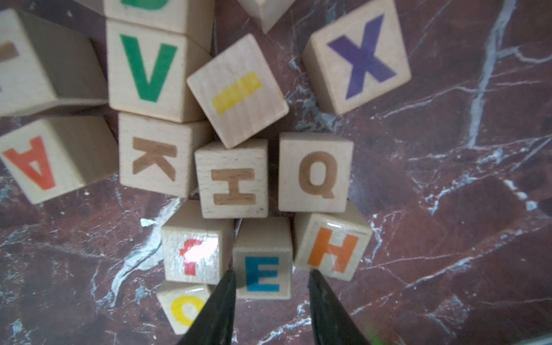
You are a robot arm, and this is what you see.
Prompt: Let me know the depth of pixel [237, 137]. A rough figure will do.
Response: Looks like 3 in.

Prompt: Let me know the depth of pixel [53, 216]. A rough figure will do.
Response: Looks like 5 in.

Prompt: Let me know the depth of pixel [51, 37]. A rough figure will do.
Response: Looks like 3 in.

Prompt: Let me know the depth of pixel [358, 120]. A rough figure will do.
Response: Looks like 4 in.

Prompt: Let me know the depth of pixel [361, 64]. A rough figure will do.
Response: Looks like 3 in.

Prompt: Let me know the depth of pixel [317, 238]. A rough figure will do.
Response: Looks like 4 in.

